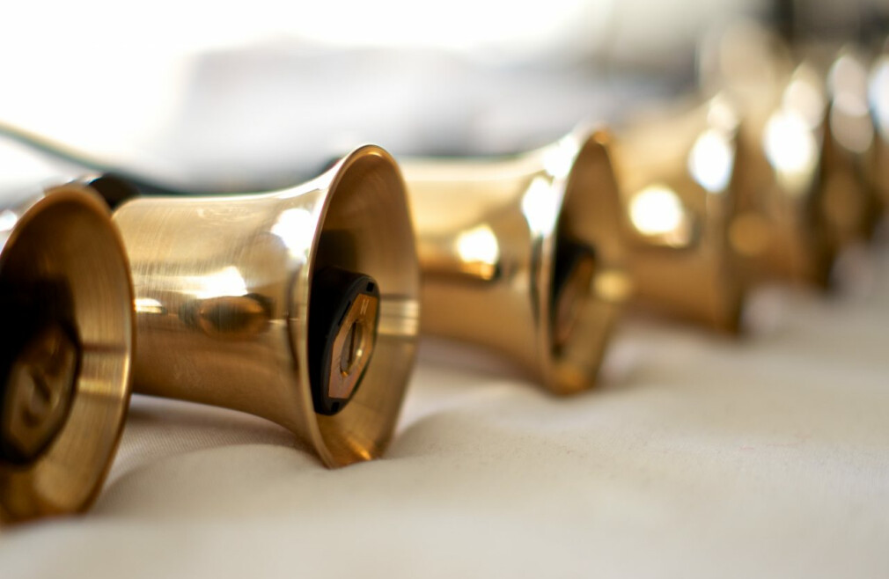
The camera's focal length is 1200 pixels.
1. Where along the depth axis is the bell mouth at [389, 276], counting from the camera? A rough figure will do. Don't use digits.
thirty-one centimetres
2. How far from the flared bell rim at [400, 363] is the bell mouth at [389, 276]? A rough figure will do. Don't use digits.
two centimetres
3. What depth would a depth sensor at the camera report for the blurred handbell in background at [524, 255]? A rough figure will do. Don't use digits.
thirty-four centimetres
4. Report the depth value at the flared bell rim at [400, 363]. A rough figure will do. Don't use digits.
thirty-one centimetres
